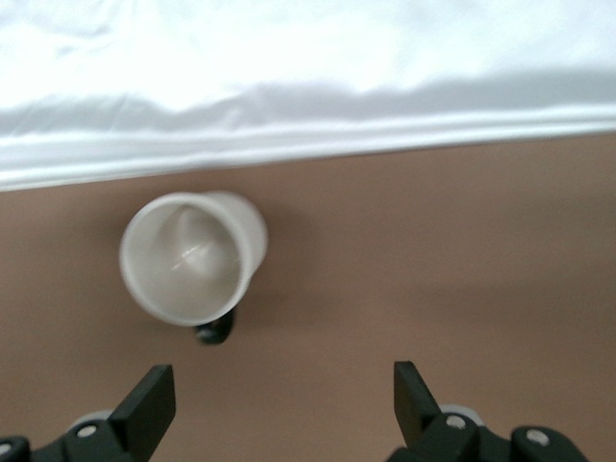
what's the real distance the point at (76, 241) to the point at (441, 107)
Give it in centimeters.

about 35.6 centimeters

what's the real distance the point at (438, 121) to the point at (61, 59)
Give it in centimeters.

about 33.4 centimeters

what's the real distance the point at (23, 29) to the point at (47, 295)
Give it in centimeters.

about 24.8 centimeters

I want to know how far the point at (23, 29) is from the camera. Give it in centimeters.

about 32.7 centimeters

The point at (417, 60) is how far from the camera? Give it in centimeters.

about 29.9 centimeters

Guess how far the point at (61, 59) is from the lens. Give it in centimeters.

about 32.8 centimeters

